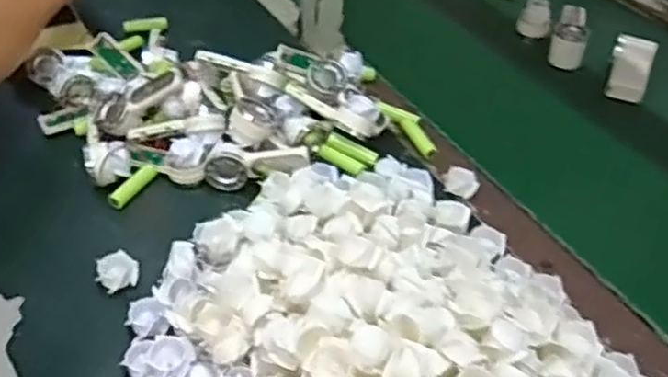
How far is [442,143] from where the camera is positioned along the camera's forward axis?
695mm

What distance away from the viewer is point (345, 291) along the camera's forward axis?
46.2cm

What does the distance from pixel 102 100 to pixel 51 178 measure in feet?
0.295

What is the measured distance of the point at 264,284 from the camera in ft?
1.624

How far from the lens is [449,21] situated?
0.965 metres

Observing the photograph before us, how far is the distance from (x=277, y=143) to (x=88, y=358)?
247mm

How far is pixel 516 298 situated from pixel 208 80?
397 millimetres

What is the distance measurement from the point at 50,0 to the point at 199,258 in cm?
33.7

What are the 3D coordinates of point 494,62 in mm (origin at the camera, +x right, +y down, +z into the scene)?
(218, -170, 931)

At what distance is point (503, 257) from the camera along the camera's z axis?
1.821 ft

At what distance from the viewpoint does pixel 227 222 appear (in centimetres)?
54.4

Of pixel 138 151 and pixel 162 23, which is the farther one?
pixel 162 23

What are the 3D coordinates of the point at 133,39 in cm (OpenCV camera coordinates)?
(-23.2, -17.2, 81.0)

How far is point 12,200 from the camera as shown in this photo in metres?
0.647

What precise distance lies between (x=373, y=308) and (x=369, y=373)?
0.165ft

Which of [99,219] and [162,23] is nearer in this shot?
[99,219]

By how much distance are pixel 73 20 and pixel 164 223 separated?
0.372 meters

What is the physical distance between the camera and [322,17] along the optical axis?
0.786 metres

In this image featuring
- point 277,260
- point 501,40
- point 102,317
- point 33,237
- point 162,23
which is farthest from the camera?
point 501,40

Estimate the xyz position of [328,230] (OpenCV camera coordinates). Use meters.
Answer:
(-0.004, 0.032, 0.525)

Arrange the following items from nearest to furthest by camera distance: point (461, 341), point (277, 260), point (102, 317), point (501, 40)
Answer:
point (461, 341), point (277, 260), point (102, 317), point (501, 40)

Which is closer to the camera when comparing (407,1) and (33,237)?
(33,237)

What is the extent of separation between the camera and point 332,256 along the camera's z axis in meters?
0.483
